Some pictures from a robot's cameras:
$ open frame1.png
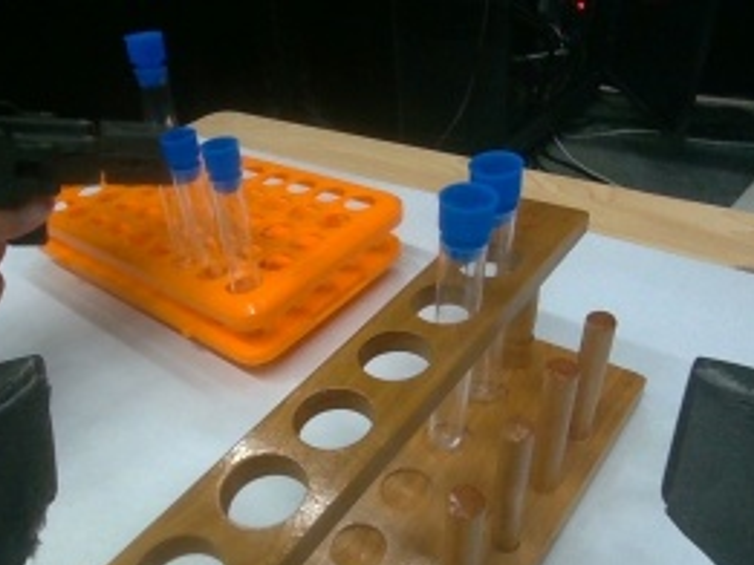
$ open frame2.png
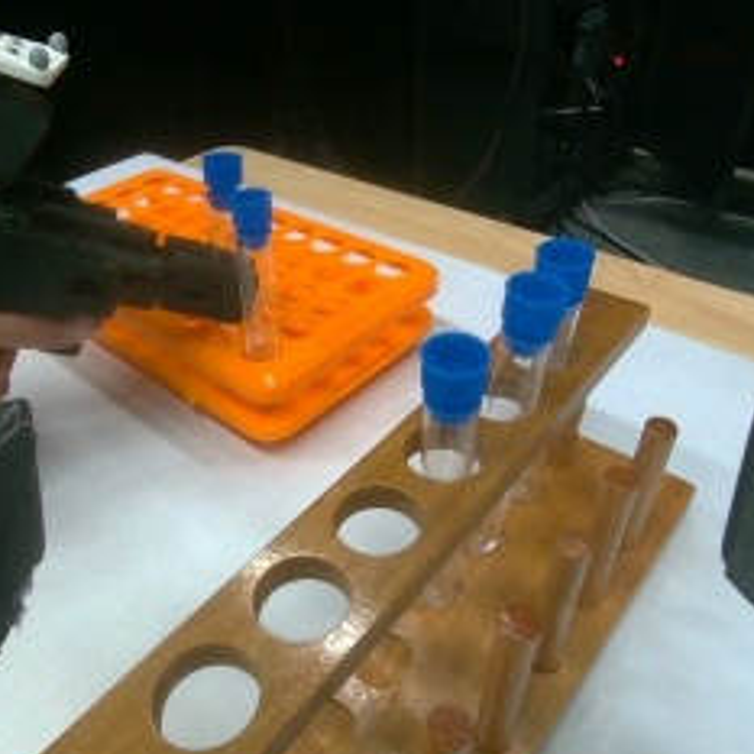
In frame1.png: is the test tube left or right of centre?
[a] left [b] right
a
